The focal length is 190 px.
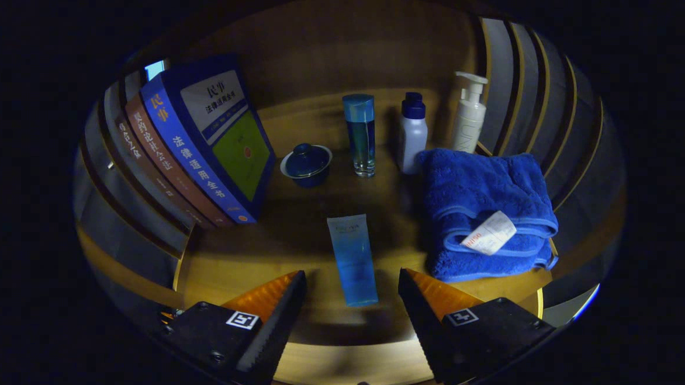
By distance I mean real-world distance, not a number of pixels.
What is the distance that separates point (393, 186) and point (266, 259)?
0.206 metres

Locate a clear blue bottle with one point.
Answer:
(360, 135)

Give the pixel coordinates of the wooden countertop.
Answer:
(290,242)

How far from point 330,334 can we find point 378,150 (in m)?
0.326

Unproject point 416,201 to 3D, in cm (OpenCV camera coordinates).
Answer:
(9.8, 1.3, 24.1)

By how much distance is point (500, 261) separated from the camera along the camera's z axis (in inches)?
4.62

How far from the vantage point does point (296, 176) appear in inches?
9.99

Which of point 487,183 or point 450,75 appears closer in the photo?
point 487,183

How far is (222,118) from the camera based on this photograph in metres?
0.191

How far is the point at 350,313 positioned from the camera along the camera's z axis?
0.153m

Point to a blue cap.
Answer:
(414, 107)

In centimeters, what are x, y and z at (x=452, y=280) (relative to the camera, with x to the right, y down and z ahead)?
(10.1, 9.3, 13.7)

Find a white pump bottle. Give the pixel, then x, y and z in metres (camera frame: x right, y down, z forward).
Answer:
(469, 113), at (0.167, -0.124, 0.193)

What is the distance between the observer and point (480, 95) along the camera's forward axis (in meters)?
0.170

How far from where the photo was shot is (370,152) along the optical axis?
0.248 metres

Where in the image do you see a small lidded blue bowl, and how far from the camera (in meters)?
[306, 165], 0.254 meters

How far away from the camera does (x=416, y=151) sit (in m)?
0.236

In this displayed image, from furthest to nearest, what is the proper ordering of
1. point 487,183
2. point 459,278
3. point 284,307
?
point 487,183 → point 459,278 → point 284,307

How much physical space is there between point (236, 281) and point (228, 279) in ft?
0.049

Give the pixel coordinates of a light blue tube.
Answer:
(353, 258)

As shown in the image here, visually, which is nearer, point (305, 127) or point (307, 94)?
point (307, 94)

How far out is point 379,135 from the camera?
333 millimetres

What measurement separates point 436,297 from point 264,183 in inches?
11.63
